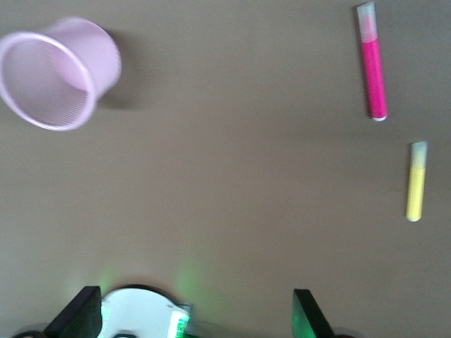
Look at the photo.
Query: Is the pink marker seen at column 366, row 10 further left than the gripper is? Yes or no?
Result: no
Query: camera image wise should i go up or down to be aiming at the pink marker
Result: up
Query: Work out how far the pink marker is from the camera's viewpoint.
Result: 0.322 meters
